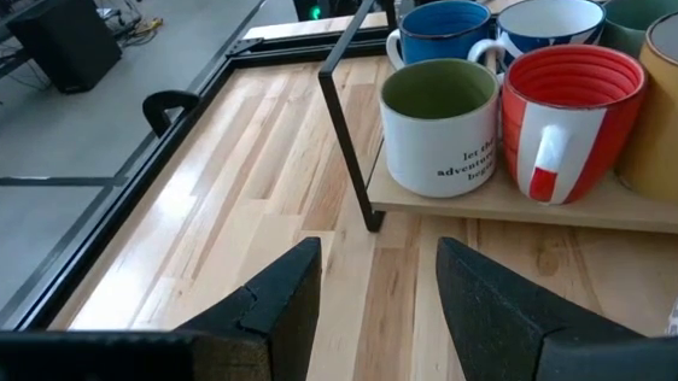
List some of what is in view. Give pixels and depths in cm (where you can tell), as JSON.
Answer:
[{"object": "board", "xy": [539, 203]}, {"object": "blue mug", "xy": [444, 28]}, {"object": "red mug", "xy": [570, 119], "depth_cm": 24.4}, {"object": "olive mug", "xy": [439, 124], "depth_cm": 28.8}]

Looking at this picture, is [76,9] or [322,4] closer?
[322,4]

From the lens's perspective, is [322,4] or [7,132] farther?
[7,132]

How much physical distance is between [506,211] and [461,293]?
26.7 centimetres

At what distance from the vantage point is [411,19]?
0.38 metres

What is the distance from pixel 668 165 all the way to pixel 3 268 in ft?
7.90

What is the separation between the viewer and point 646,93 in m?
0.26

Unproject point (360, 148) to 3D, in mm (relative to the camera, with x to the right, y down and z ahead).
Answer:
(27, -53, 498)

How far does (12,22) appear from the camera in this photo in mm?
2795

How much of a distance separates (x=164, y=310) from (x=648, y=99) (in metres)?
0.44

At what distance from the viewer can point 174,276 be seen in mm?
412

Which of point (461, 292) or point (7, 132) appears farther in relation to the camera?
point (7, 132)

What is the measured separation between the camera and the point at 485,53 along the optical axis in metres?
0.34

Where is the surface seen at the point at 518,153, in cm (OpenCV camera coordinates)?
(13.5, -2.8, 28.9)

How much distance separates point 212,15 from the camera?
386.1 centimetres

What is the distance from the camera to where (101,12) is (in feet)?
12.92

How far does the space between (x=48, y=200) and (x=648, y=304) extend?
259.5 cm

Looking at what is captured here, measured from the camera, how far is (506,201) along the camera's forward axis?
33.3cm
